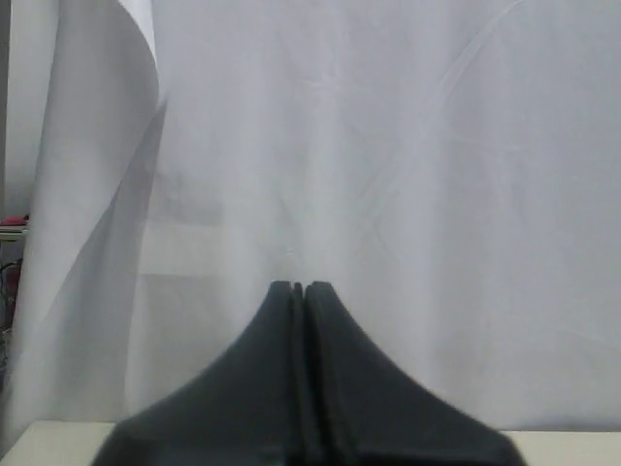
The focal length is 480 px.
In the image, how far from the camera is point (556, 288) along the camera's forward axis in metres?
0.775

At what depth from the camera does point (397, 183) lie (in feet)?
2.353

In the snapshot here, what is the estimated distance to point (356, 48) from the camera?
2.253 ft

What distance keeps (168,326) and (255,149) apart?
0.935 ft

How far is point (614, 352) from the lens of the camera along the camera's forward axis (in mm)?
803

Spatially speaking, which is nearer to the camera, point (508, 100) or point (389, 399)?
point (389, 399)

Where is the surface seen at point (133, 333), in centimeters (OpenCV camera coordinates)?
(-25.1, 17.5, 68.9)

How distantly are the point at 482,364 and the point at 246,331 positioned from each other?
773 millimetres

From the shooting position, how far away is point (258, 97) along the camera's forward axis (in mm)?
678

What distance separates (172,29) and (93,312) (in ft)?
1.337

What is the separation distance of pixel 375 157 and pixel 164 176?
304 mm

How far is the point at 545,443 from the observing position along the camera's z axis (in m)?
0.729

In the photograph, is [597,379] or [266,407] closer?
[266,407]

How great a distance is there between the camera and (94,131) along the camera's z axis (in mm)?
648

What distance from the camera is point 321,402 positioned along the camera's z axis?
0.071m

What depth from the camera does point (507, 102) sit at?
2.379ft

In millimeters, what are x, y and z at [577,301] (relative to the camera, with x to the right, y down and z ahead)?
(436, 146, 782)

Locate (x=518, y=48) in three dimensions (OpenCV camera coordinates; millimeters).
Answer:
(312, -243, 716)

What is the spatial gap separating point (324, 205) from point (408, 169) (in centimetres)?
13.8

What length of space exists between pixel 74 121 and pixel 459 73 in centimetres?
54.6
